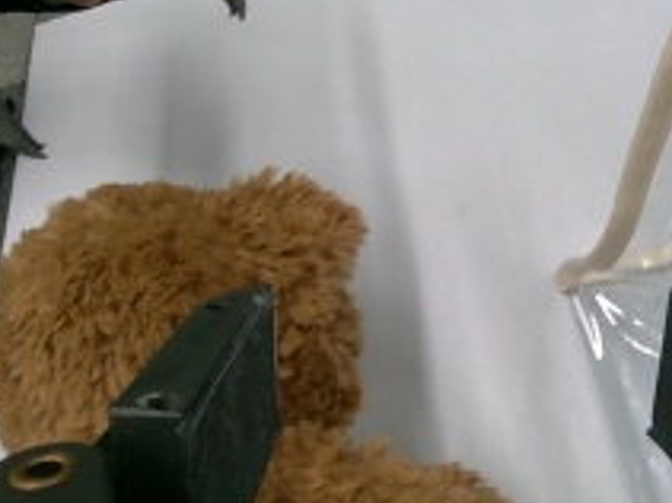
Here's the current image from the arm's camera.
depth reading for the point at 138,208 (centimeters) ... 24.6
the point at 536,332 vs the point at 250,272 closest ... point at 250,272
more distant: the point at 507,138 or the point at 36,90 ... point at 36,90
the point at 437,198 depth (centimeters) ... 37.1
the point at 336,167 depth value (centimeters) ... 39.5
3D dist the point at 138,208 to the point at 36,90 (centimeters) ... 27.4
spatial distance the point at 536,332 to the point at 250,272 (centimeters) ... 15.3
